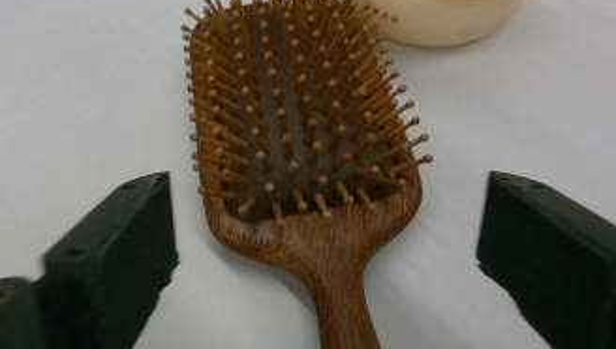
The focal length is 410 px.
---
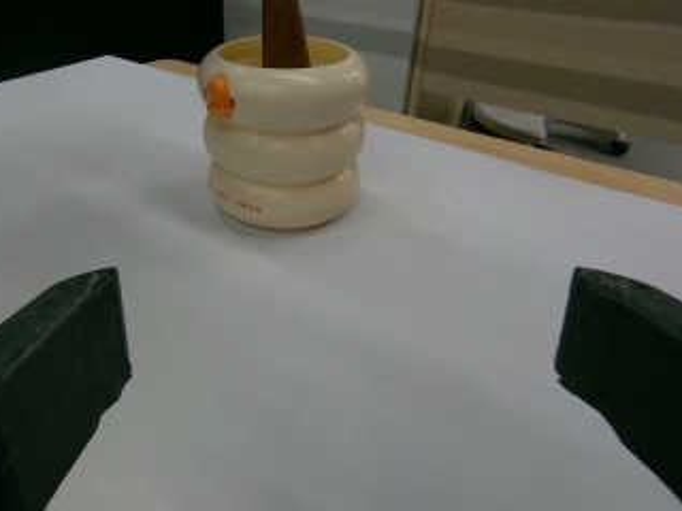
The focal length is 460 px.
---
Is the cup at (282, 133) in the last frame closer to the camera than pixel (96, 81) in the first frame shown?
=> No
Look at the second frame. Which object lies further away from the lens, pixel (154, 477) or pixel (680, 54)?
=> pixel (680, 54)
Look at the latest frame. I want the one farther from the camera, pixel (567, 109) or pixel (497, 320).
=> pixel (567, 109)
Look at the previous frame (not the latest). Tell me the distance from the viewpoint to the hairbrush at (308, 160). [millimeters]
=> 150
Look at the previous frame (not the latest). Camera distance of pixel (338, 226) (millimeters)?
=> 144
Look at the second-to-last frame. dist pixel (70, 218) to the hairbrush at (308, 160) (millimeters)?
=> 98
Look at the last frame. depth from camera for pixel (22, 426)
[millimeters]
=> 58
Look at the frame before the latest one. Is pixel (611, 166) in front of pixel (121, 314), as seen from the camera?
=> No
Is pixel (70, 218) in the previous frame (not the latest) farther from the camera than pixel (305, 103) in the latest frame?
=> No
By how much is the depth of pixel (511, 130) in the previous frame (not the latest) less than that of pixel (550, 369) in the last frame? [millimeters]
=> 38
